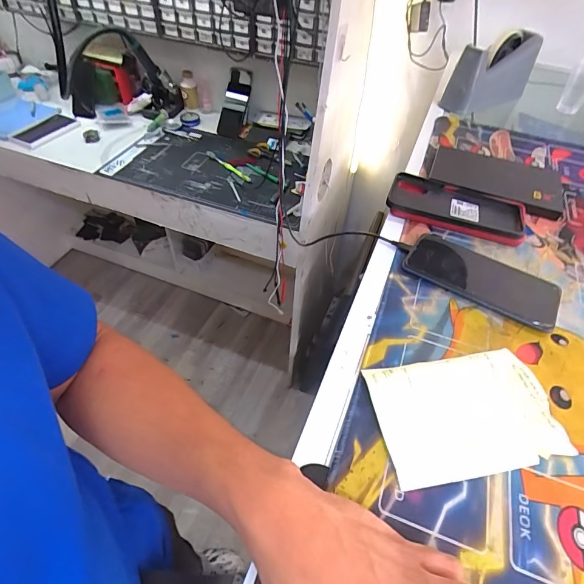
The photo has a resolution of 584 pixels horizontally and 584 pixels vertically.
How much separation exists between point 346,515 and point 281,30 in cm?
86.7

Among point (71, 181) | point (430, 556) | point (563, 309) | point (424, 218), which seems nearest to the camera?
point (430, 556)

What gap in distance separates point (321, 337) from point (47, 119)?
101.5cm

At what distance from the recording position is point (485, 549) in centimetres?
26.3

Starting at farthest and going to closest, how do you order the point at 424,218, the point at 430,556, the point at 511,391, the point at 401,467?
1. the point at 424,218
2. the point at 511,391
3. the point at 401,467
4. the point at 430,556

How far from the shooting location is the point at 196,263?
63.58 inches

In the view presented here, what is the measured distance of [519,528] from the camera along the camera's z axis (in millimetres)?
272

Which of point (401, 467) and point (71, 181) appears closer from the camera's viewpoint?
point (401, 467)

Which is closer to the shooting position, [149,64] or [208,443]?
[208,443]

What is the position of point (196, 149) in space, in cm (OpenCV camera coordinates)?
(-26.7, -39.7, 106.4)

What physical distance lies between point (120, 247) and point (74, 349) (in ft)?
4.91

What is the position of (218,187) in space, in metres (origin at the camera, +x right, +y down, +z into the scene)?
(-0.184, -0.264, 0.962)

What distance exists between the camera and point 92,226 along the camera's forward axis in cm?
169.2

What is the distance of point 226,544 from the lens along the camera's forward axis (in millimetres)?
1119

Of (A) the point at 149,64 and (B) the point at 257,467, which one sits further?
(A) the point at 149,64

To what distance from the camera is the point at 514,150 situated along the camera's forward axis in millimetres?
619

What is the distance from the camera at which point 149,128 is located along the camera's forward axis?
1100mm

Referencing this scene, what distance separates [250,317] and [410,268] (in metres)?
1.28

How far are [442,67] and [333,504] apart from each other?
0.99 meters

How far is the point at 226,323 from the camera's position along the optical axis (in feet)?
5.44

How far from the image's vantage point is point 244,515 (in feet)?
0.78

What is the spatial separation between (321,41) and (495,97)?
35.2 centimetres

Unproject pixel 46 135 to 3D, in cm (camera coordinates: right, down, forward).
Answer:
(-68.8, -43.8, 106.9)
